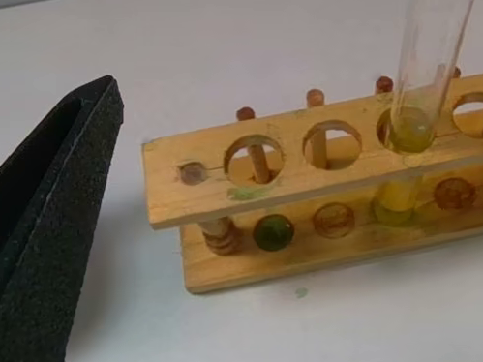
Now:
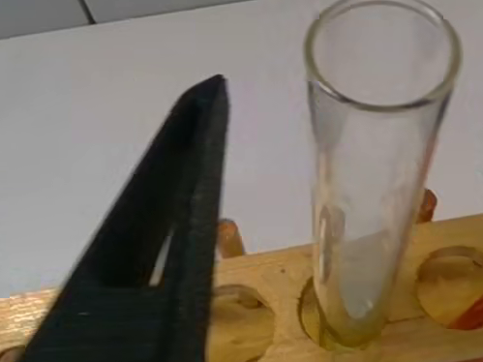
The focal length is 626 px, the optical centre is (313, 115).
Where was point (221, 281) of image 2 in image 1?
[321, 119]
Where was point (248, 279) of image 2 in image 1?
[341, 116]
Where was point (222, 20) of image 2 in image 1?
out of view
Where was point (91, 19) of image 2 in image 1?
out of view
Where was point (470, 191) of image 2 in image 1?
hidden
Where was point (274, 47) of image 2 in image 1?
out of view
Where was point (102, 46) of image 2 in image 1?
out of view
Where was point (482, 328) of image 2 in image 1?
out of view
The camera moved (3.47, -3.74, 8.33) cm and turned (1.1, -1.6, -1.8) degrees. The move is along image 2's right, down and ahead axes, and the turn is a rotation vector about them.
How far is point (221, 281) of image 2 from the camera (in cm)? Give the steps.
In image 1: (321, 119)
Lens distortion: small
Without the rotation = (321, 119) rotated by (-1.1, 1.6, 1.8) degrees = (338, 132)
Shift in y = 132 - 281 = -149 px
Pixels from centre = 132 - 115 = 17 px
Depth = (focal length × move down - pixels from centre × move ahead) / shift = (626 × (-3.74) - 17 × 8.33) / (-149) = (-2341.24 - 141.61) / (-149) = -2482.85 / (-149) = 16.7 cm
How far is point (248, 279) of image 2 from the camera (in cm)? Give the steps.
In image 1: (341, 116)
Lens distortion: small
Without the rotation = (341, 116) rotated by (-1.1, 1.6, 1.8) degrees = (358, 129)
Shift in y = 129 - 279 = -150 px
Pixels from centre = 129 - 115 = 14 px
Depth = (focal length × move down - pixels from centre × move ahead) / shift = (626 × (-3.74) - 14 × 8.33) / (-150) = (-2341.24 - 116.62) / (-150) = -2457.86 / (-150) = 16.4 cm
